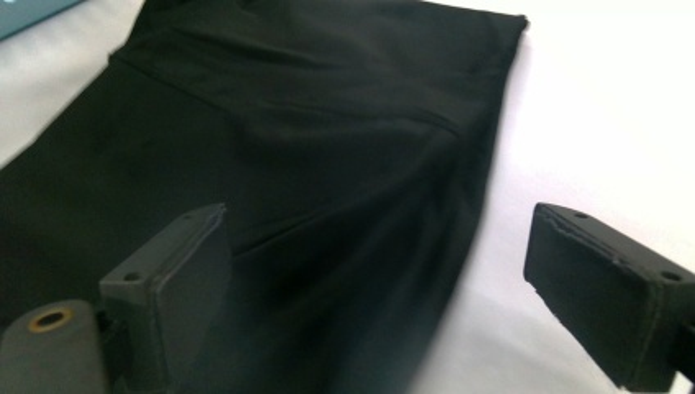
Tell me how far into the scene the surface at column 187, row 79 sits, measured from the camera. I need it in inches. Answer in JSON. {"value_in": 8.1}
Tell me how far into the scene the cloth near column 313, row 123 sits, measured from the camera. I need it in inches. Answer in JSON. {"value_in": 6.9}
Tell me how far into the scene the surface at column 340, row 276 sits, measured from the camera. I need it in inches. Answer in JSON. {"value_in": 4.7}
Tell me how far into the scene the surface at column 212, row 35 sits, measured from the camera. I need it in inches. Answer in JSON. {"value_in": 8.7}
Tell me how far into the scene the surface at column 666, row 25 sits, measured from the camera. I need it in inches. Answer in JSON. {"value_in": 8.0}
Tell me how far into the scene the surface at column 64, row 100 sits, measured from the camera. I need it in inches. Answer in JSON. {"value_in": 8.3}
